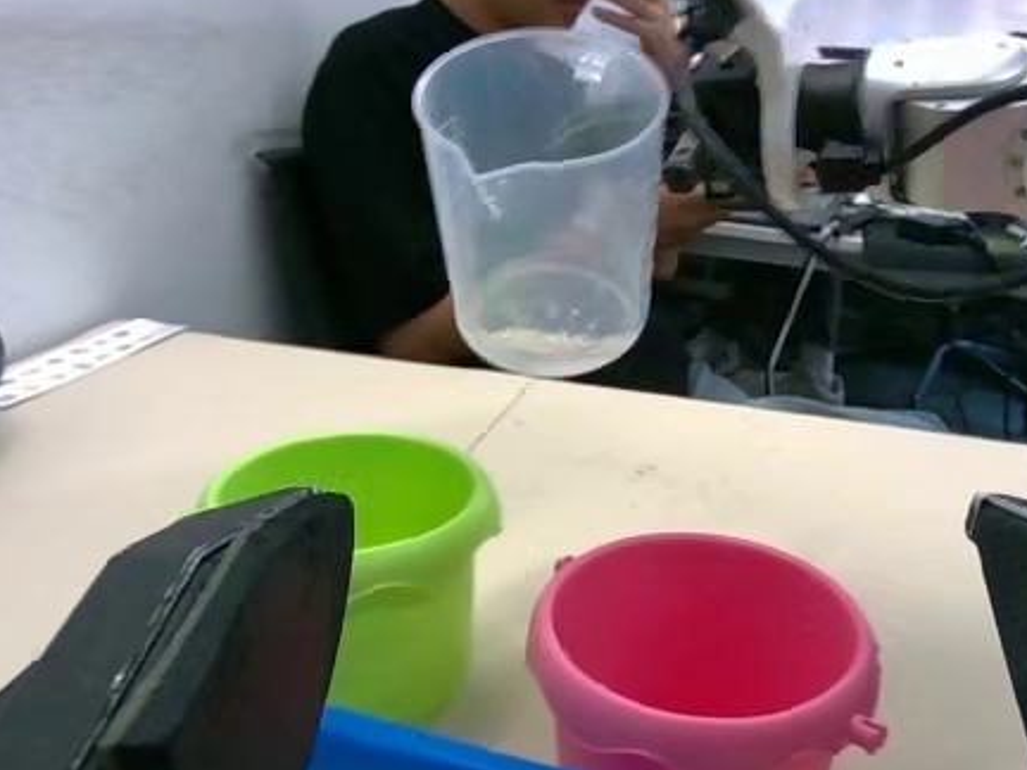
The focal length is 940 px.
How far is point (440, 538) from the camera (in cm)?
36.6
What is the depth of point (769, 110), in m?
0.371
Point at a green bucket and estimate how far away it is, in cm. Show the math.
Position in the image: (426, 505)
Edges: (308, 437), (465, 672)
Size in the image = sqrt((465 - 308)^2 + (672 - 437)^2) = 283 px
Actual size ≈ 13.4 cm
Depth = focal length * actual size / size in the image = 940 * 13.4 / 283 = 44.5 cm
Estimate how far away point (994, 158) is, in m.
0.347
